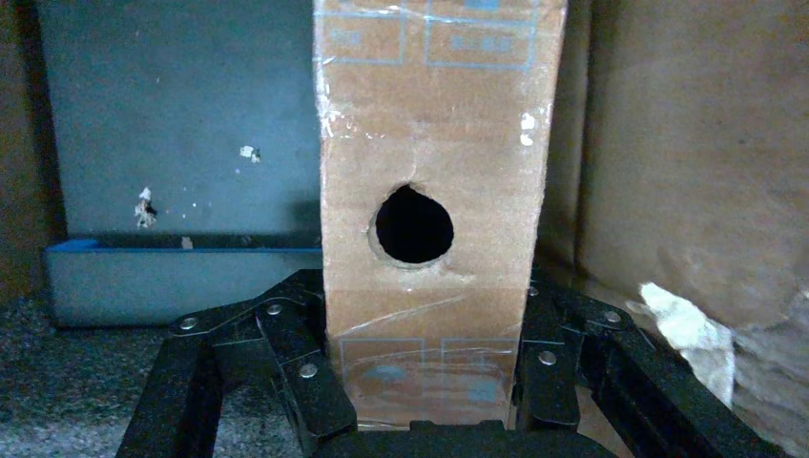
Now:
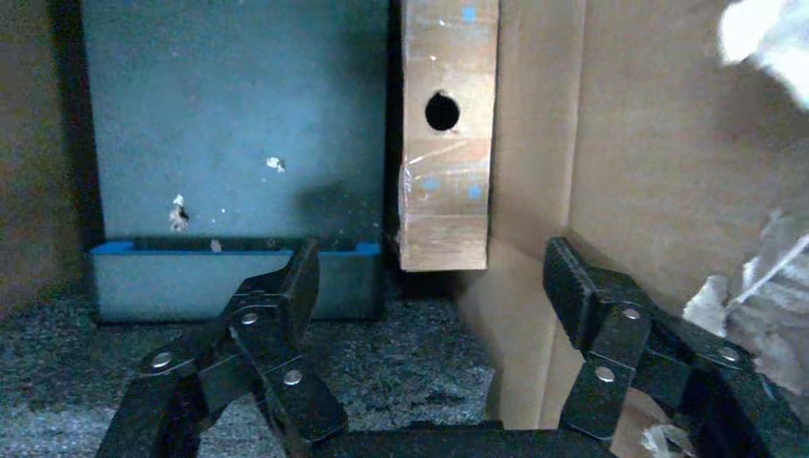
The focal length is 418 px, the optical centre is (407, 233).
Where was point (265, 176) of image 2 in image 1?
[239, 167]
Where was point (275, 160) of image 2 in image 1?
[249, 149]
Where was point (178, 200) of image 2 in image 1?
[145, 194]
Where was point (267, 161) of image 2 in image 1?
[241, 150]
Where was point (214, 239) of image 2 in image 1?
[184, 237]
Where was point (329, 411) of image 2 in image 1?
on the gripper
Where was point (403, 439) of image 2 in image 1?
on the gripper
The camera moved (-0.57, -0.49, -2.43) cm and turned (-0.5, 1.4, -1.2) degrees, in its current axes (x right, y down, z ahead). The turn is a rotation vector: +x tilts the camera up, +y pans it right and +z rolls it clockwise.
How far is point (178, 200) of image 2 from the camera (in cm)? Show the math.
Same point in image 1: (145, 194)
Lens distortion: small
Without the rotation = (145, 194) rotated by (0.5, -1.4, 1.2) degrees = (131, 184)
Shift in x = 131 - 178 = -47 px
Pixels from centre = 131 - 407 = -276 px
Depth = (focal length * move right - pixels from centre * move ahead) / shift = (418 * (-0.57) - (-276) * (-2.43)) / (-47) = (-238.26 - 670.68) / (-47) = -908.94 / (-47) = 19.3 cm
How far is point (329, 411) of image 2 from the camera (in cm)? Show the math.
Same point in image 1: it moves with the camera, so can't triangulate
Depth by eye ≈ 7.8 cm
